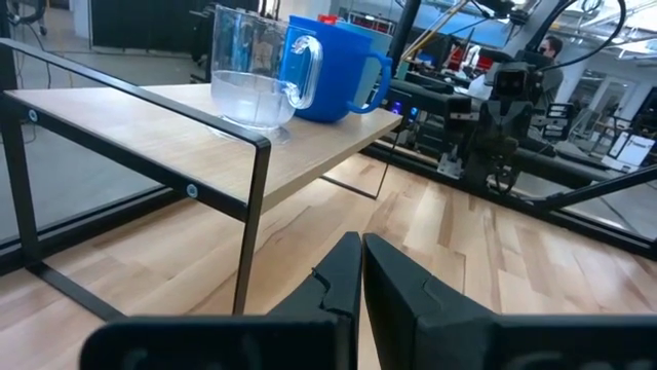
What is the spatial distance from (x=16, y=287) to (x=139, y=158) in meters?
0.139

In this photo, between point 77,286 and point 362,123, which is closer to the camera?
point 77,286

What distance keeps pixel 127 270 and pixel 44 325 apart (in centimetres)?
7.5

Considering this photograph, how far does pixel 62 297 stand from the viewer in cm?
22.5

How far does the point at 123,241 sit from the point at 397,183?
44.9cm

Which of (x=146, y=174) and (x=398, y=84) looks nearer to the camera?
(x=146, y=174)

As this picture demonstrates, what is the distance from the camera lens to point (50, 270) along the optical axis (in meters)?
0.252

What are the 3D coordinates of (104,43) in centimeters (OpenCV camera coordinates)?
(-236.5, -150.0, 342.1)

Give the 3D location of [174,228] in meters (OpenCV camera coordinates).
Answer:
(-0.163, 0.042, 0.342)

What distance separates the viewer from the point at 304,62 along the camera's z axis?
0.729 feet

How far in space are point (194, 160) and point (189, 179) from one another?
22 millimetres

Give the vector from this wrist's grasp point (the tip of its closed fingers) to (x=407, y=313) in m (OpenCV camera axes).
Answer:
(0.004, 0.004, -0.048)

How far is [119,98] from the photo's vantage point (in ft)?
0.819

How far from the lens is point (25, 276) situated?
232 millimetres

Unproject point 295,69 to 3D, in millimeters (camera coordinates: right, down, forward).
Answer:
(-25, -82, 228)

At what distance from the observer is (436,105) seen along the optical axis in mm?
994

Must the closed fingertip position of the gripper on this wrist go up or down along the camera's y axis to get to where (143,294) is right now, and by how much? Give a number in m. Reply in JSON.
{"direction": "down", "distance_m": 0.064}

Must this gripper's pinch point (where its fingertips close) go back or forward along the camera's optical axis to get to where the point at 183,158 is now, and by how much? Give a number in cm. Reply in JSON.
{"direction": "forward", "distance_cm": 8.5}

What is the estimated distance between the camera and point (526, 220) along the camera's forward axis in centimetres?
62.1

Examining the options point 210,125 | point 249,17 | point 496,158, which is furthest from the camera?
point 496,158

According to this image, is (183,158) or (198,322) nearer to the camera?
(198,322)

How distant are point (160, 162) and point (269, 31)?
0.115m

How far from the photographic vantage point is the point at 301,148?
0.842 feet

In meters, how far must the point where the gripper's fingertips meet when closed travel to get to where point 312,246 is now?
0.274

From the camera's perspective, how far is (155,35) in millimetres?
3596

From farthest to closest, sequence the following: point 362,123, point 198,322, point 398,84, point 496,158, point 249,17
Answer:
point 398,84 > point 496,158 > point 362,123 > point 249,17 > point 198,322

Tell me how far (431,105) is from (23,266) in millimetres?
972
